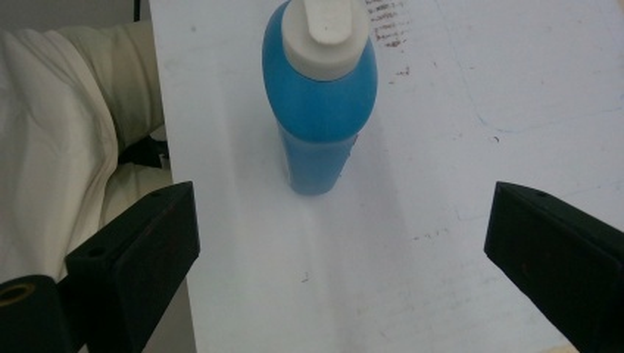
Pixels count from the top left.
<question>Please tell me the depth of the bottle at (320, 111) as seen from the camera.</question>
<answer>0.134 meters</answer>
<question>Please tell me the depth of the spot at (433, 247) as seen from the camera.</question>
<answer>0.275 meters</answer>
<question>Please tell me the depth of the spot at (264, 21) as seen from the camera.</question>
<answer>0.321 meters</answer>
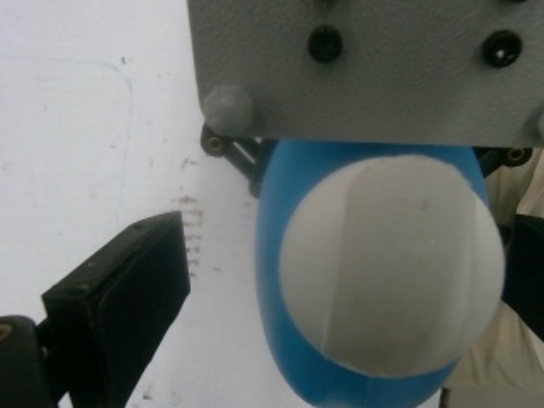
<question>Please tell me the depth of the spot at (225, 332) as seen from the camera.</question>
<answer>0.331 meters</answer>
<question>Please tell me the depth of the spot at (221, 259) as seen from the camera.</question>
<answer>0.331 meters</answer>
<question>Please tell me the depth of the spot at (5, 283) as seen from the camera.</question>
<answer>0.360 meters</answer>
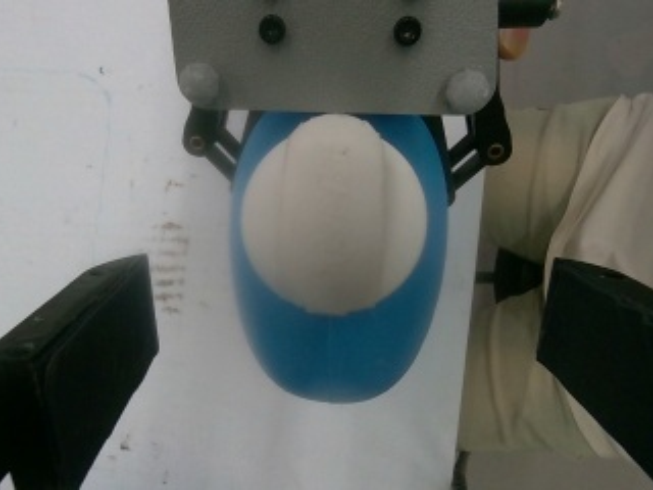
<question>Please tell me the depth of the spot at (647, 215) as seen from the camera.</question>
<answer>0.399 meters</answer>
<question>Please tell me the depth of the spot at (76, 393) as seen from the camera.</question>
<answer>0.067 meters</answer>
<question>Please tell me the depth of the spot at (543, 260) as seen from the camera.</question>
<answer>0.510 meters</answer>
